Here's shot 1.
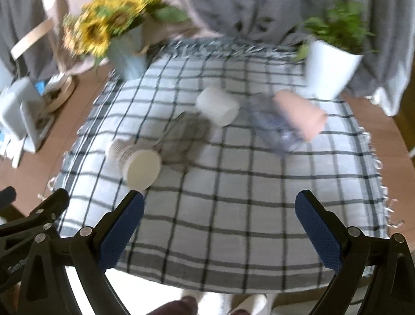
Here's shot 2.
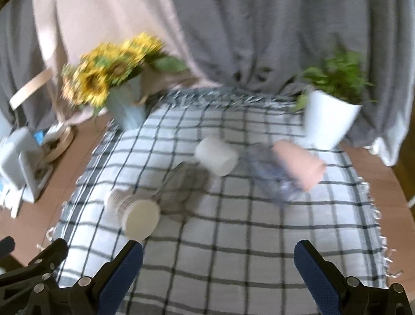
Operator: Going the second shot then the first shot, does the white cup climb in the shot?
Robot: Yes.
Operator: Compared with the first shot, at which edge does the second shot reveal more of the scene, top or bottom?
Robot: Top.
